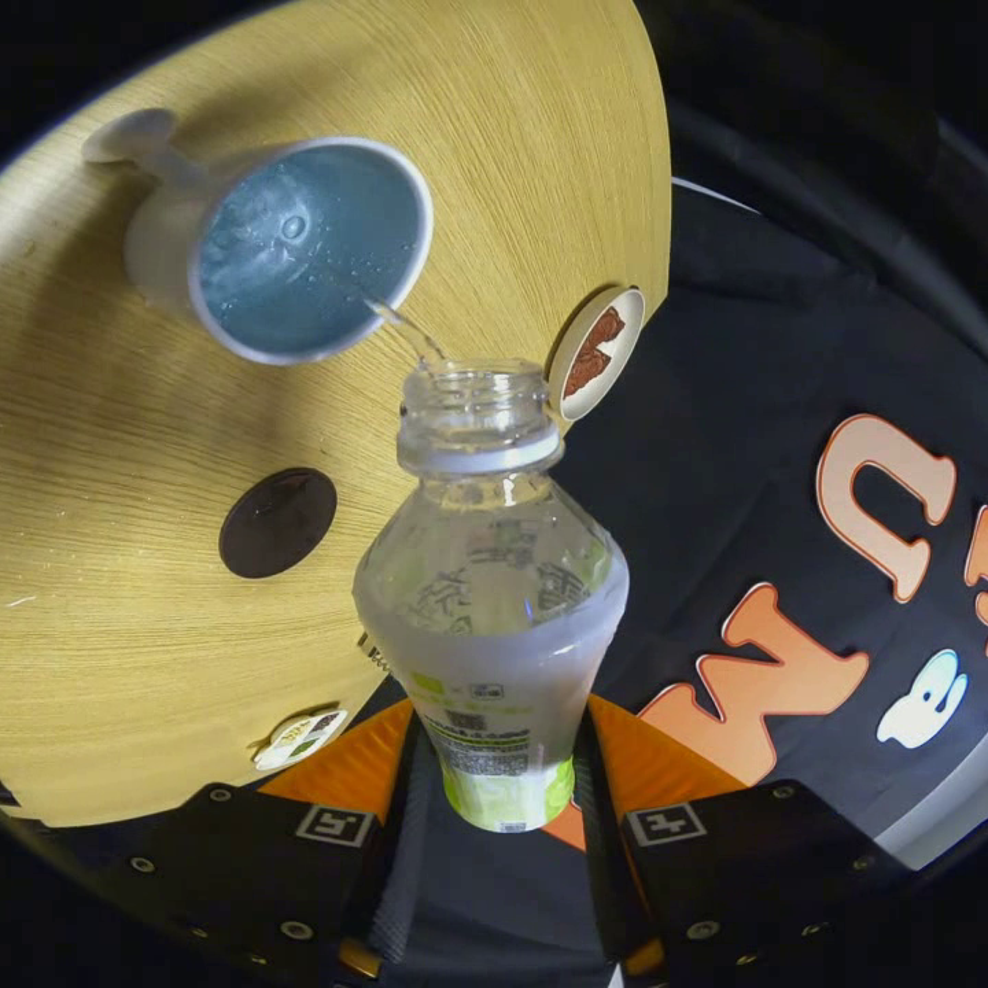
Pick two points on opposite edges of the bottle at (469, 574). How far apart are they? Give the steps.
Physical span ~ 5.7 cm
Edge pixels: (359, 561), (628, 594)
Apparent span = sqrt((628 - 359)**2 + (594 - 561)**2) = 271 px
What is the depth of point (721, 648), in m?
0.595
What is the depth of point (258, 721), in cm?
50.4
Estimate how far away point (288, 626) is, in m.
0.435
